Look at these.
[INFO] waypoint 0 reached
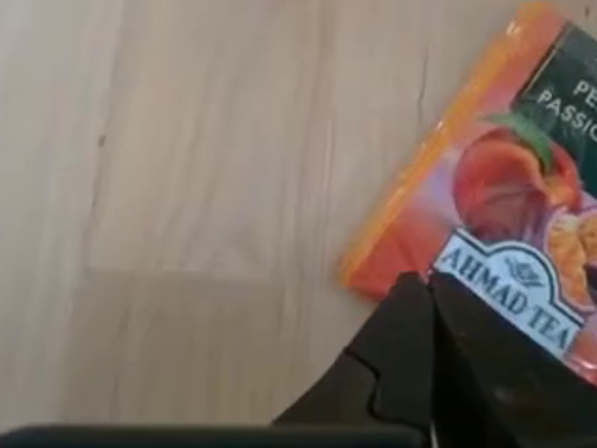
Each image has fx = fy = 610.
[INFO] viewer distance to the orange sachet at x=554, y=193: 13 centimetres
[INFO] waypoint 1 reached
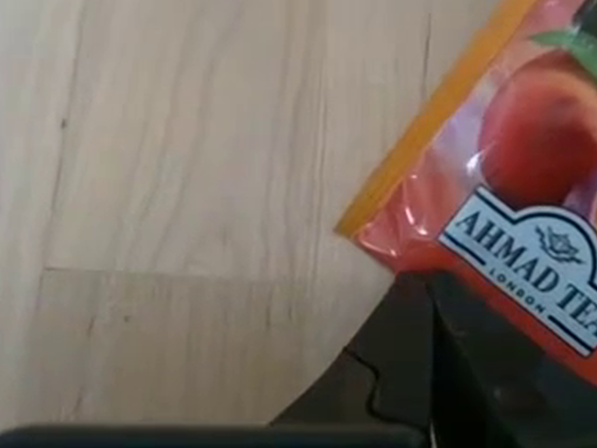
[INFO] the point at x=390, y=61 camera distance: 11 centimetres
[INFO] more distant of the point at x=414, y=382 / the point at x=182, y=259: The point at x=182, y=259
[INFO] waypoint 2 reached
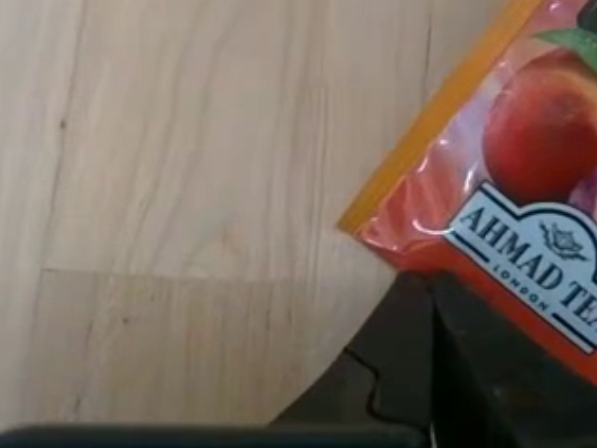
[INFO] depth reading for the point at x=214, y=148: 11 centimetres
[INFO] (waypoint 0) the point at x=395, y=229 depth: 13 centimetres
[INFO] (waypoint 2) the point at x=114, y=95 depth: 11 centimetres
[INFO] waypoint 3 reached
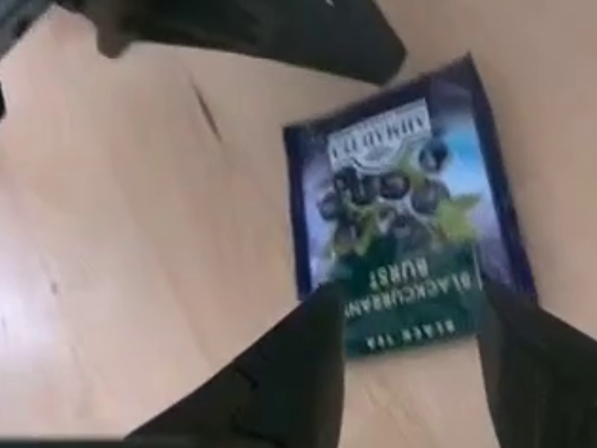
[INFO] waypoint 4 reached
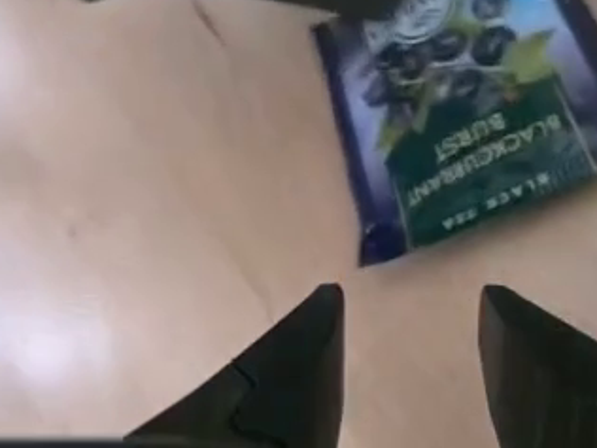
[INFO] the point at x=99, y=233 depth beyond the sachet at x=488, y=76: 8 centimetres
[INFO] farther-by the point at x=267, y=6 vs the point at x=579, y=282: 7 centimetres
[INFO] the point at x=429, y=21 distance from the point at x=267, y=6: 6 centimetres
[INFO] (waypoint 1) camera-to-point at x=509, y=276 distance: 10 centimetres
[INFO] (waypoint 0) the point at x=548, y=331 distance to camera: 12 centimetres
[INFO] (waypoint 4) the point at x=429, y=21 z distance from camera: 15 centimetres
